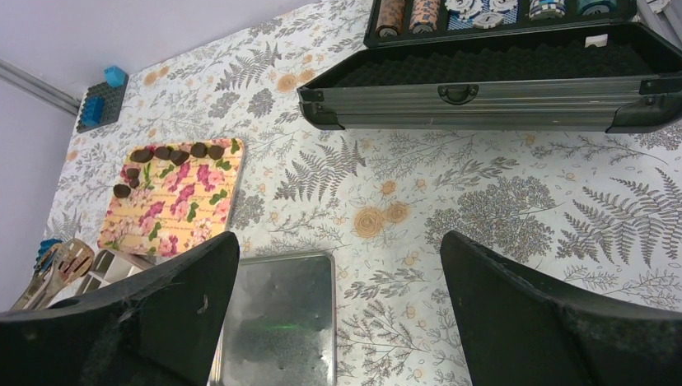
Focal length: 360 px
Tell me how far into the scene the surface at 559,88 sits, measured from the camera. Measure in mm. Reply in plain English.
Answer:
In this image, the depth of the surface at 559,88 is roughly 278 mm.
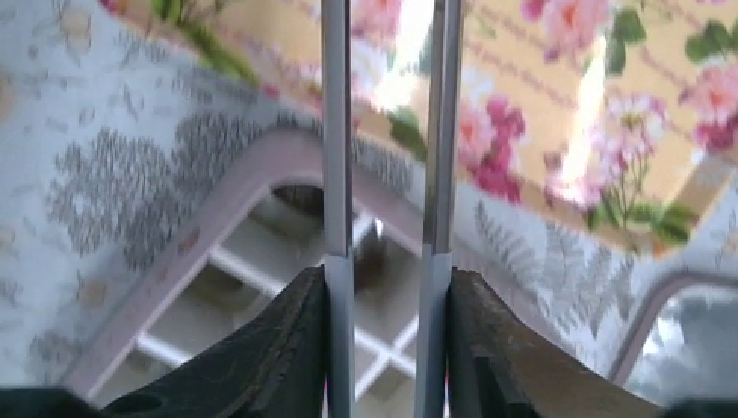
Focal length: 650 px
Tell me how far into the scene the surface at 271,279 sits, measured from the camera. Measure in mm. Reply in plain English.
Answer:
In this image, the depth of the surface at 271,279 is roughly 245 mm.
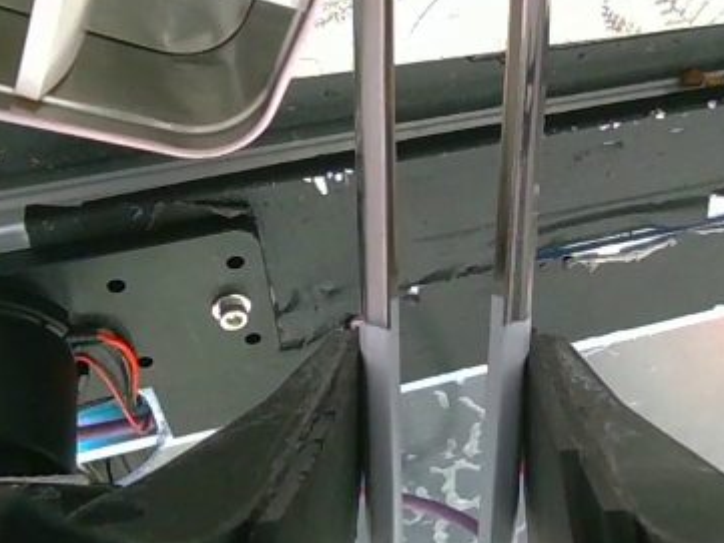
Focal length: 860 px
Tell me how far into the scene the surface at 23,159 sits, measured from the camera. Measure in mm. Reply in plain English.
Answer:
In this image, the depth of the surface at 23,159 is roughly 296 mm.
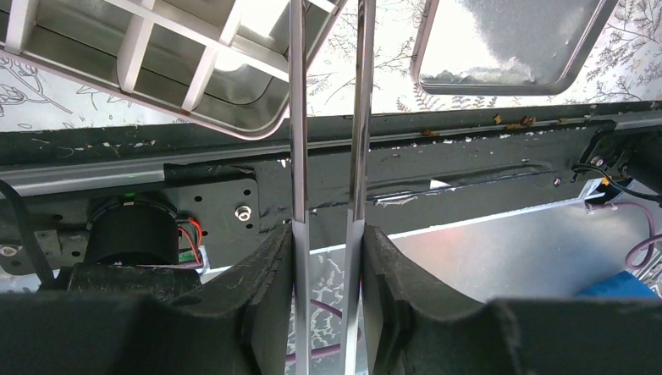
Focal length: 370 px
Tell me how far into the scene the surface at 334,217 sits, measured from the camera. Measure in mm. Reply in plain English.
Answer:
In this image, the depth of the surface at 334,217 is roughly 376 mm.
